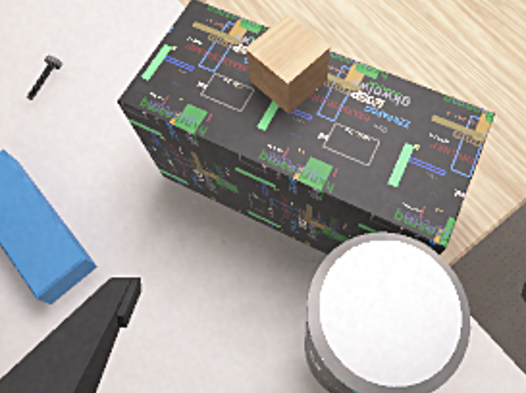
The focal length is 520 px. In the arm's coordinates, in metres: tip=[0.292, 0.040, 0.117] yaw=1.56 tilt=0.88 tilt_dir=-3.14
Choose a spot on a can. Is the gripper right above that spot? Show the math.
Can: at (386, 320)
Going straight down, the gripper lands at: (325, 304)
Error right in the picture ≈ 0.019 m
Error up in the picture ≈ -0.006 m
Picture right, in the arm's axes = (cos(yaw), sin(yaw)) = (cos(1.56), sin(1.56)) = (0.011, 1.000)
Picture up, in the arm's axes = (-sin(yaw), cos(yaw)) = (-1.000, 0.011)
Move = error right × picture right + error up × picture up = 0.019 × (0.011, 1.000) + (-0.006) × (-1.000, 0.011) = (0.006, 0.019) m
Goal = tip + move = (0.292, 0.040) + (0.006, 0.019) = (0.298, 0.059) m
Length of the move = √(0.006² + 0.019²) = 0.01992 m
Lined up (within 0.02 m)? 0.01992 < 0.02, so yes
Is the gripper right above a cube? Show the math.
Cube: at (288, 62)
Going straight down, the gripper lands at: (325, 304)
Error right in the picture ≈ -0.013 m
Error up in the picture ≈ 0.103 m
Picture right, in the arm's axes = (cos(yaw), sin(yaw)) = (cos(1.56), sin(1.56)) = (0.011, 1.000)
Picture up, in the arm's axes = (-sin(yaw), cos(yaw)) = (-1.000, 0.011)
Move = error right × picture right + error up × picture up = -0.013 × (0.011, 1.000) + 0.103 × (-1.000, 0.011) = (-0.103, -0.012) m
Goal = tip + move = (0.292, 0.040) + (-0.103, -0.012) = (0.189, 0.028) m
Length of the move = √((-0.103)² + (-0.012)²) = 0.104 m
Lined up (within 0.02 m)? 0.104 ≥ 0.02, so no
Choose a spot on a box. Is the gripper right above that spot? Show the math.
Box: at (311, 153)
Going straight down, the gripper lands at: (325, 304)
Error right in the picture ≈ -0.003 m
Error up in the picture ≈ 0.072 m
Picture right, in the arm's axes = (cos(yaw), sin(yaw)) = (cos(1.56), sin(1.56)) = (0.011, 1.000)
Picture up, in the arm's axes = (-sin(yaw), cos(yaw)) = (-1.000, 0.011)
Move = error right × picture right + error up × picture up = -0.003 × (0.011, 1.000) + 0.072 × (-1.000, 0.011) = (-0.072, -0.002) m
Goal = tip + move = (0.292, 0.040) + (-0.072, -0.002) = (0.220, 0.038) m
Length of the move = √((-0.072)² + (-0.002)²) = 0.072 m
Lined up (within 0.02 m)? 0.072 ≥ 0.02, so no
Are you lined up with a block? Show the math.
Block: at (27, 228)
Going straight down, the gripper lands at: (325, 304)
Error right in the picture ≈ -0.166 m
Error up in the picture ≈ 0.058 m
Picture right, in the arm's axes = (cos(yaw), sin(yaw)) = (cos(1.56), sin(1.56)) = (0.011, 1.000)
Picture up, in the arm's axes = (-sin(yaw), cos(yaw)) = (-1.000, 0.011)
Move = error right × picture right + error up × picture up = -0.166 × (0.011, 1.000) + 0.058 × (-1.000, 0.011) = (-0.060, -0.165) m
Goal = tip + move = (0.292, 0.040) + (-0.060, -0.165) = (0.232, -0.125) m
Length of the move = √((-0.060)² + (-0.165)²) = 0.176 m
Lined up (within 0.02 m)? 0.176 ≥ 0.02, so no
